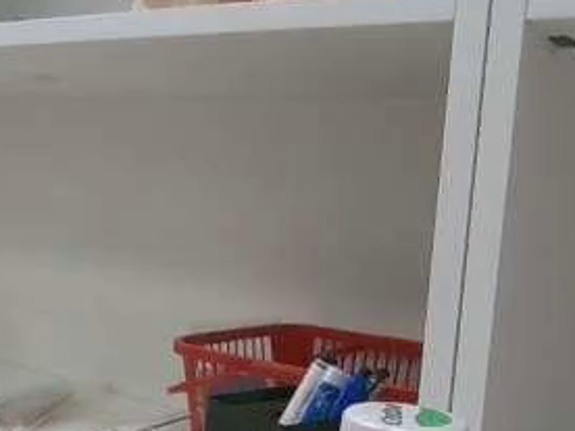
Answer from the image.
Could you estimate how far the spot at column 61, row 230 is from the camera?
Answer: 97.4 cm
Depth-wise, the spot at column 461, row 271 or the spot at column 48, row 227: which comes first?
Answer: the spot at column 461, row 271
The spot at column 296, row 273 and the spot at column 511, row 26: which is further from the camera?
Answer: the spot at column 296, row 273
